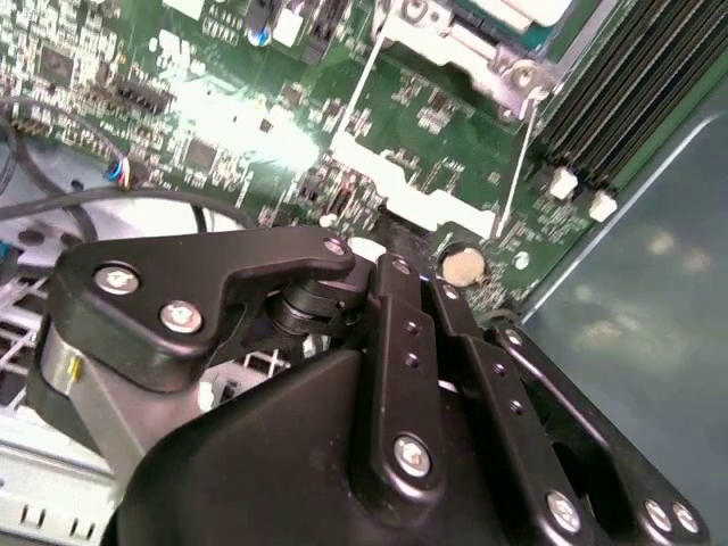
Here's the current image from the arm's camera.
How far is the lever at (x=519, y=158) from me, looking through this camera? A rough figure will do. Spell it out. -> Eighteen centimetres
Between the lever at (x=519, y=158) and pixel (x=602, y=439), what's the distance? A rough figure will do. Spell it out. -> Twelve centimetres
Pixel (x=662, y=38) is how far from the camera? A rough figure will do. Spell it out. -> Sixteen centimetres
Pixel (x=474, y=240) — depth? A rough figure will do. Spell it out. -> Twenty centimetres
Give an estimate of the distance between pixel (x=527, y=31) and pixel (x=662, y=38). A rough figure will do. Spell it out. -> Five centimetres
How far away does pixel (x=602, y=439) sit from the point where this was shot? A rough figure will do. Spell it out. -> Nine centimetres
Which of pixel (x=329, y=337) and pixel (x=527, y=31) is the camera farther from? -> Pixel (x=527, y=31)
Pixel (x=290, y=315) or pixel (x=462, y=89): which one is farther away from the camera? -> Pixel (x=462, y=89)
